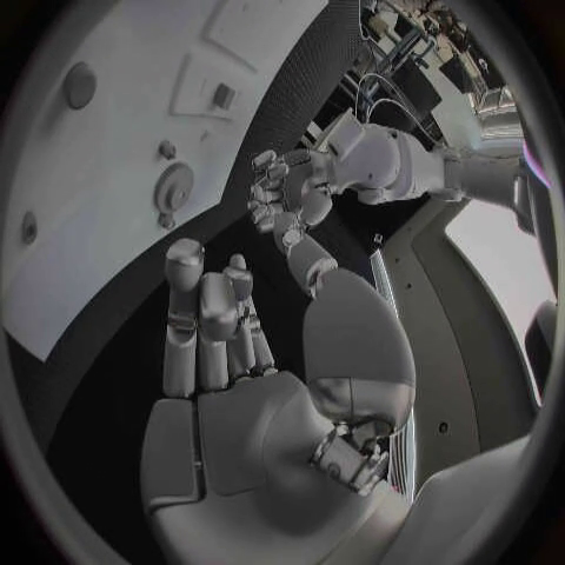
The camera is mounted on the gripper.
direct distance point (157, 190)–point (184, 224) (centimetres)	13
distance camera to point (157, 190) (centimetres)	15
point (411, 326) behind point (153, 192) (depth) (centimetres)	137
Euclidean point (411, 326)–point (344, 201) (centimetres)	170
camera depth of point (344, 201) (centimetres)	221
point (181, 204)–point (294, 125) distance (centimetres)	41
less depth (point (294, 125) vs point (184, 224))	point (184, 224)
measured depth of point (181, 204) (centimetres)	18
